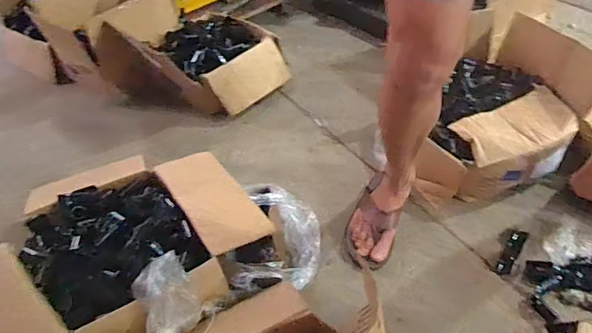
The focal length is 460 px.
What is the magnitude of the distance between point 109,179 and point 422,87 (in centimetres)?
75.9

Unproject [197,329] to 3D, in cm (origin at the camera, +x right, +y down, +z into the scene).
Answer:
(-17.9, 29.5, 82.1)

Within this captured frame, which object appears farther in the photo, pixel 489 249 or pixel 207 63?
pixel 207 63

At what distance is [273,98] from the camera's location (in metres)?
1.446

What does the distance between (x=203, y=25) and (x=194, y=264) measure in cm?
98.0

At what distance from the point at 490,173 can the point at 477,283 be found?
24.4 cm

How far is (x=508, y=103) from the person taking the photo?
108.5 cm

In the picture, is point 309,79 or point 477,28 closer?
point 477,28

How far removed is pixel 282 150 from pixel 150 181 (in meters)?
0.367

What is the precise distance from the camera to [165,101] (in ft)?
5.167

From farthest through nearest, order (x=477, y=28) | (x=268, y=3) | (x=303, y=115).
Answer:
(x=268, y=3) > (x=303, y=115) > (x=477, y=28)

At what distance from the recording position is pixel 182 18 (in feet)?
5.223

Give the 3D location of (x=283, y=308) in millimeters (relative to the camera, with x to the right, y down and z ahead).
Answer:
(-23, 263, 839)

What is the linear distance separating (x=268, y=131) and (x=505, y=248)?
698mm

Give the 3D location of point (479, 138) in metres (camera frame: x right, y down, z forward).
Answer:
(0.401, -0.061, 1.011)

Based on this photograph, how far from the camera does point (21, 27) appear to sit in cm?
157.9

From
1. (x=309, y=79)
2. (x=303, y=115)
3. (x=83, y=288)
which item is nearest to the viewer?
(x=83, y=288)

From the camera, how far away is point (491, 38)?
1236 mm

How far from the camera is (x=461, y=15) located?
58.0cm

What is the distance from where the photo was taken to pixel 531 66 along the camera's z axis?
119.0 centimetres

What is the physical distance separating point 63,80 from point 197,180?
3.154ft

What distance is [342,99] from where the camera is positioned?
152.8 cm

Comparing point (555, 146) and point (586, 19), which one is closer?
point (555, 146)
